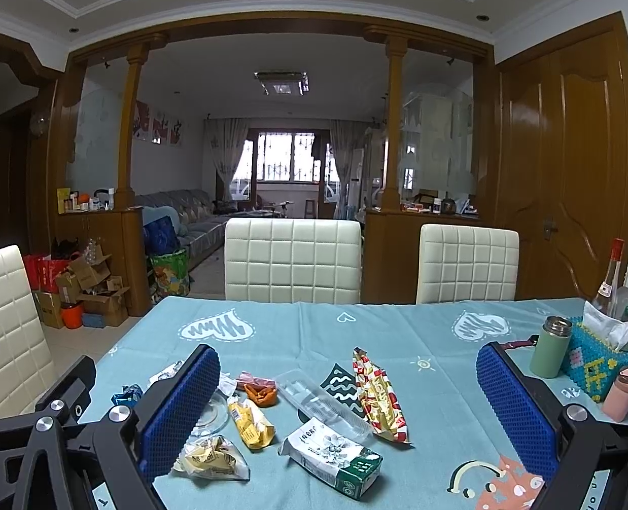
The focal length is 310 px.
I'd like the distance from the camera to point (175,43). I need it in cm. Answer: 245 cm from the camera.
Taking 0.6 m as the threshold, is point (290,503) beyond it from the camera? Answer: no
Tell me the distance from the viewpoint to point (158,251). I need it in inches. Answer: The depth is 105 in.
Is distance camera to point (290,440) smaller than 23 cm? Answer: no
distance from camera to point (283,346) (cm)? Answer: It's roughly 59 cm from the lens.
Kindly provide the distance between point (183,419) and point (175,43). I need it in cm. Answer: Somewhere around 355 cm.
